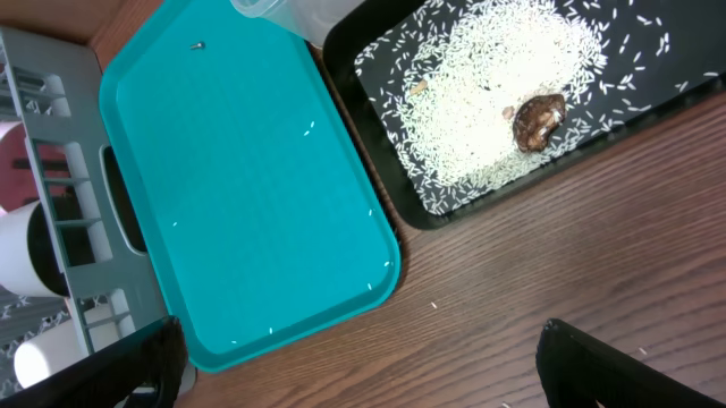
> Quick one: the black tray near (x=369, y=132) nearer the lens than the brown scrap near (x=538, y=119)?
no
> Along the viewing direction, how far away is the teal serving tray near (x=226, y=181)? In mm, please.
411 mm
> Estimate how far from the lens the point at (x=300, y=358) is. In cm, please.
37.9 cm
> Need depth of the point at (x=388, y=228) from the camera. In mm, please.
315 mm
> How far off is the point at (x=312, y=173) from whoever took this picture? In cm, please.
36.1 cm
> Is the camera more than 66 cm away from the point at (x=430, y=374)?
no
